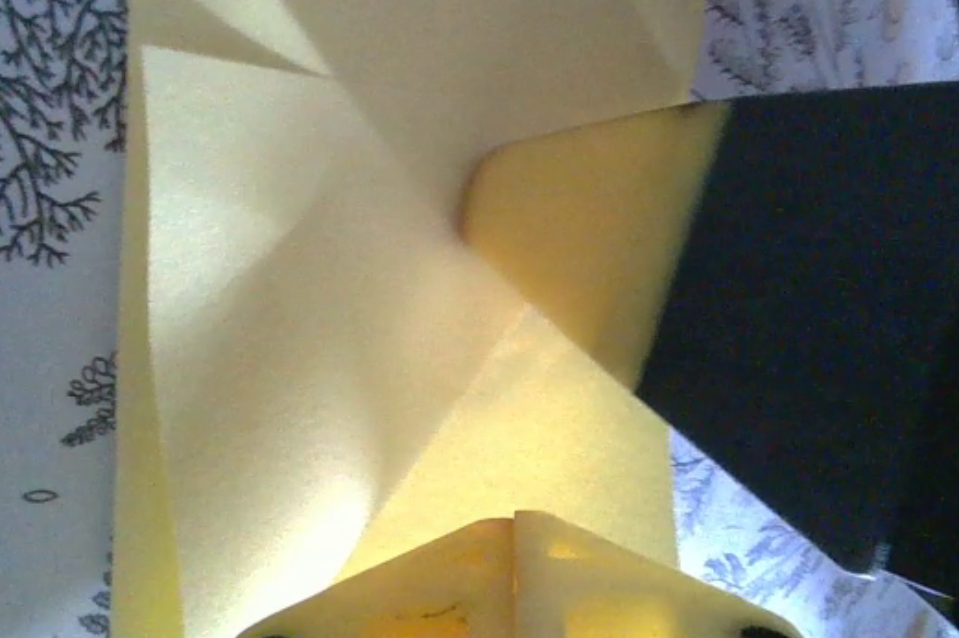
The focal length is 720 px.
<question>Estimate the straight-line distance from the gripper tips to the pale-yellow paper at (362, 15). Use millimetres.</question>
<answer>73 millimetres.</answer>
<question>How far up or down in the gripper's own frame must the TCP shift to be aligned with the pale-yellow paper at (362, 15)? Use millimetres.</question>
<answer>Up: 63 millimetres.</answer>
